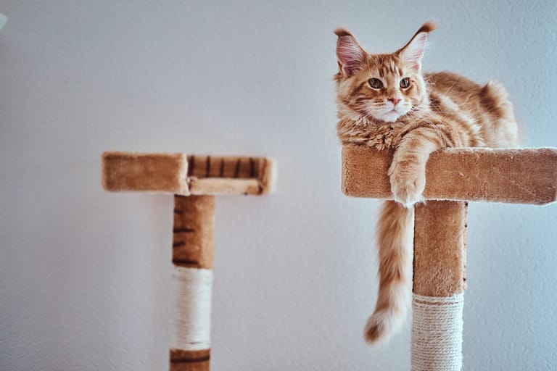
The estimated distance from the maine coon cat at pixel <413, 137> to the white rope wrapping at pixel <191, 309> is 2ft.
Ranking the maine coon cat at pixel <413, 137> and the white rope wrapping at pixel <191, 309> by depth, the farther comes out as the white rope wrapping.
